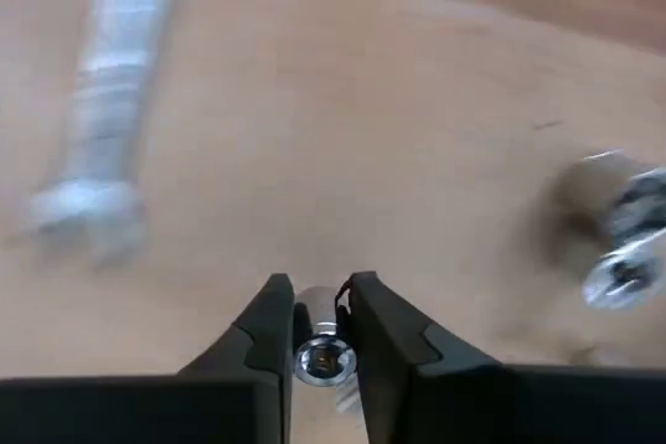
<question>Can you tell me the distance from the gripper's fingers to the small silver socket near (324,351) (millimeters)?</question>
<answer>22</answer>
